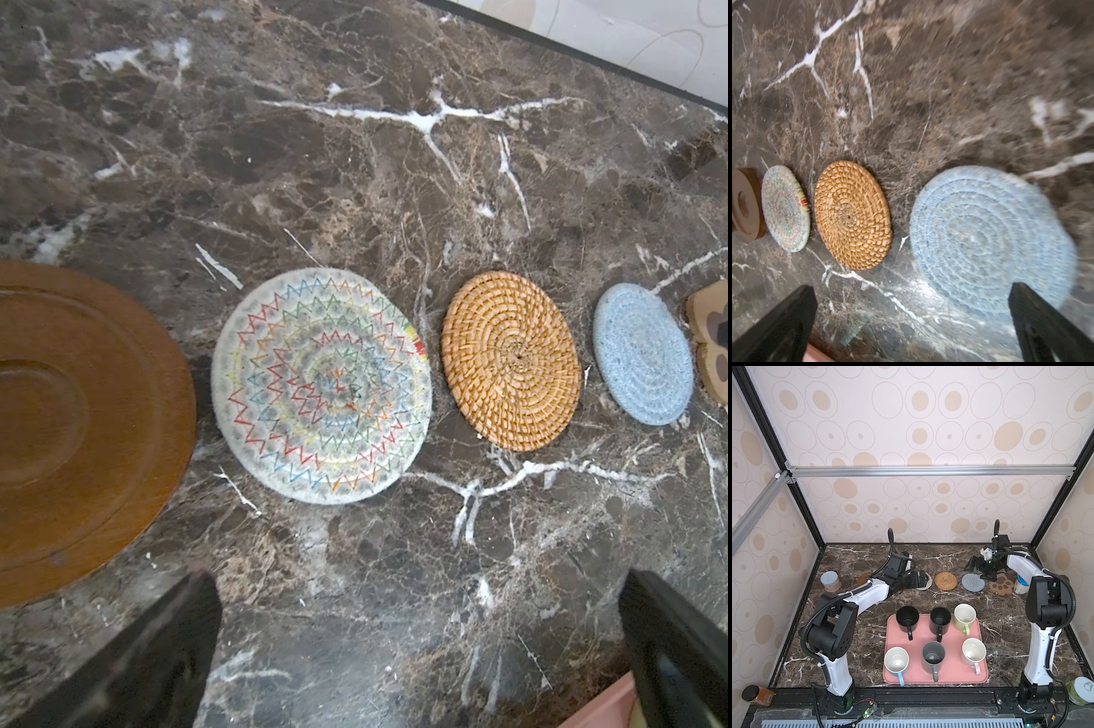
Prompt: Estimate how much forward motion is left before the fingertips draw even with the brown wooden disc at [8, 434]. (Unit: cm) No need to be exact.
Response: 5 centimeters.

Prompt: need to line up on the brown wooden disc at [8, 434], how much each way
(Unit: cm) No need to be exact.
Response: Left 14 centimeters and up 1 centimeter.

